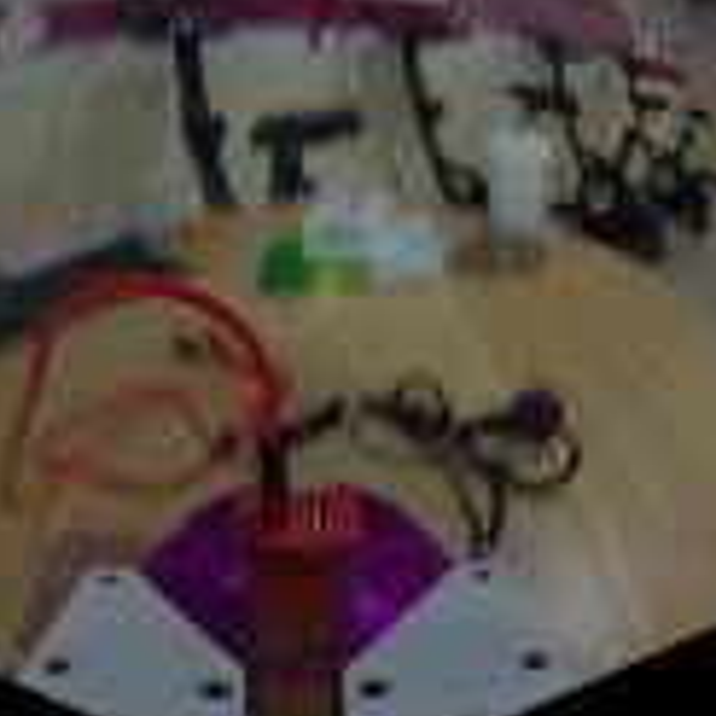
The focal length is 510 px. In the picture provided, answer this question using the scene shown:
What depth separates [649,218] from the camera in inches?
104.02

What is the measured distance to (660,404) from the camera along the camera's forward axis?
34.0 cm

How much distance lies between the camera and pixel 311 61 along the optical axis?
2.05 meters

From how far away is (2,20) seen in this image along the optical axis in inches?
48.00

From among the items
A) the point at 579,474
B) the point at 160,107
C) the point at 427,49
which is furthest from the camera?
the point at 427,49

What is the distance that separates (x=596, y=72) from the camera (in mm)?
3355

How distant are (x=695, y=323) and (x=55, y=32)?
2.12 meters

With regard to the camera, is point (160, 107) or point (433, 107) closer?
point (160, 107)

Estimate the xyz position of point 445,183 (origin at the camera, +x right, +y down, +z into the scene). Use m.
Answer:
(0.406, -0.771, 2.173)

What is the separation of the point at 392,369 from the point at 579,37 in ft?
13.14

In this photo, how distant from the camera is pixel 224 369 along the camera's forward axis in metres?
0.40

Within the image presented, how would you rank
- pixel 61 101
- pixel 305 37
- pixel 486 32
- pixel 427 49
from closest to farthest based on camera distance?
pixel 61 101
pixel 305 37
pixel 427 49
pixel 486 32

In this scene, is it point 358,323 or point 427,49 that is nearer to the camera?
point 358,323

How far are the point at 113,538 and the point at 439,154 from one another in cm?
222.2

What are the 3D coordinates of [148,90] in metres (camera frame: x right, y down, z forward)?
(-0.828, -1.064, 1.712)

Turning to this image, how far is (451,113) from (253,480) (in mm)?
2826

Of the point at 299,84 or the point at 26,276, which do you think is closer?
the point at 26,276

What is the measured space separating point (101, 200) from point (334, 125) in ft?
4.04

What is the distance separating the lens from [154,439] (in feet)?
1.06

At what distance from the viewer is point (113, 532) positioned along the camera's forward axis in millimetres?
247

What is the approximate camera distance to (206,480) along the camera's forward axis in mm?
293

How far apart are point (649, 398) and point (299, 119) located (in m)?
0.99

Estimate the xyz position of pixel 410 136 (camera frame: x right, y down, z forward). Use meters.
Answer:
(0.302, -1.171, 2.541)
